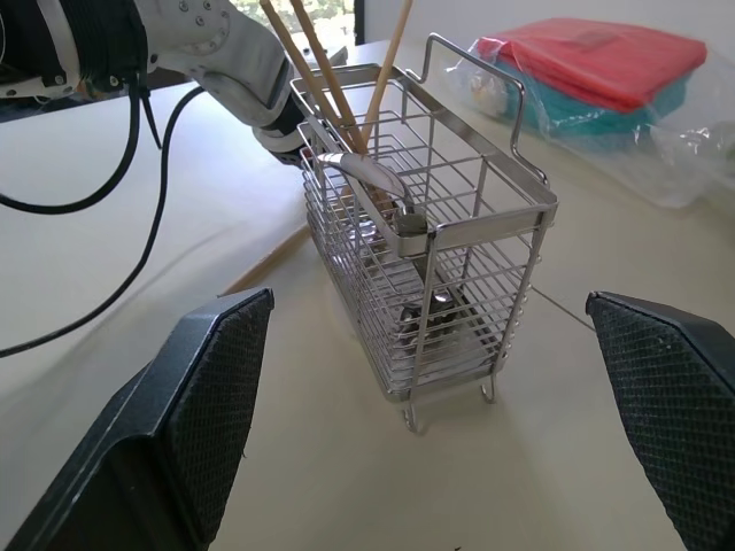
Tell me the distance between the surface at (x=689, y=493) and the surface at (x=422, y=235).
~12.7 cm
depth from camera for the surface at (x=540, y=62)
~55.0 cm
Compare the surface at (x=210, y=397) with the surface at (x=237, y=234): which one is closer to the camera?
the surface at (x=210, y=397)
how far is it the surface at (x=237, y=234) to the surface at (x=610, y=123)
~43.1 cm
Hey, which is nearer the camera, the surface at (x=422, y=235) or the surface at (x=320, y=265)?
the surface at (x=422, y=235)
The surface at (x=689, y=493) or the surface at (x=610, y=123), which one's closer?
the surface at (x=689, y=493)
